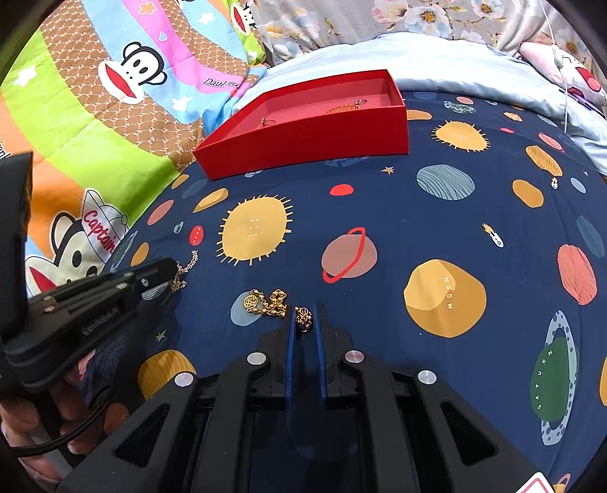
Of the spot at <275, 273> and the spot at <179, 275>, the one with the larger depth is the spot at <179, 275>.
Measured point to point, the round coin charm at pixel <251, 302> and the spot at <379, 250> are 3.4in apart.
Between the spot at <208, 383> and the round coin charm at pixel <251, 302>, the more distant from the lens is the round coin charm at pixel <251, 302>.
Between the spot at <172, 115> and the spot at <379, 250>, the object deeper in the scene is the spot at <172, 115>.
